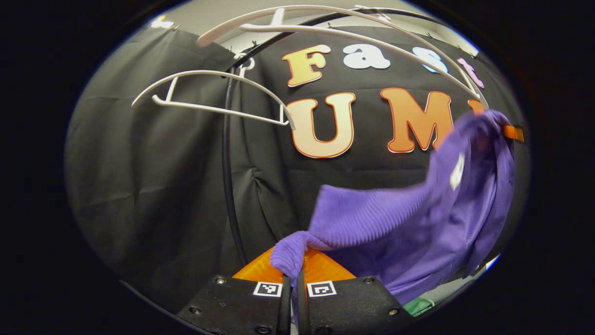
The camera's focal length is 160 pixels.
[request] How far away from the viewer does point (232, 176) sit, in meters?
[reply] 0.678 meters
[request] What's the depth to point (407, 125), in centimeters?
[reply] 48.9 centimeters
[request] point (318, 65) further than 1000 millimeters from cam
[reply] no
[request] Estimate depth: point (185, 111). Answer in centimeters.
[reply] 48.5 centimeters
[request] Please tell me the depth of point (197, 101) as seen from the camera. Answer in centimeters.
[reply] 54.6 centimeters
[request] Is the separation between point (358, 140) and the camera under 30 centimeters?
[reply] no
